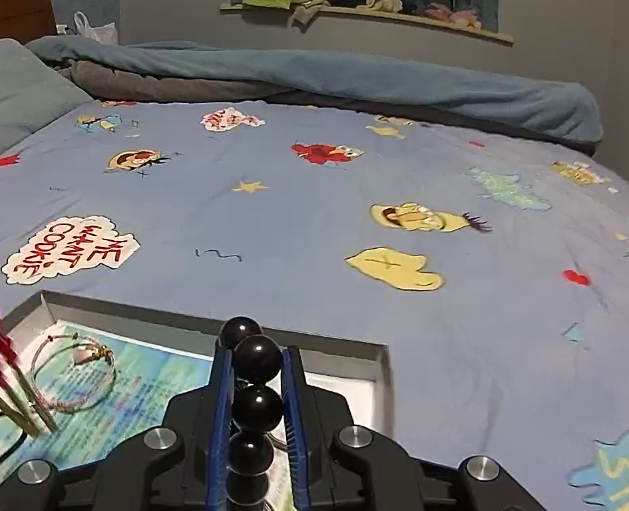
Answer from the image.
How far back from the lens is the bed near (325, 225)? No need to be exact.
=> 0.50 m
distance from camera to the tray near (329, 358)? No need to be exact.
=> 0.28 m
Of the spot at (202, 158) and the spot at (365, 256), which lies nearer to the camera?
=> the spot at (365, 256)
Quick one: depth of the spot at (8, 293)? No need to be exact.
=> 0.33 m
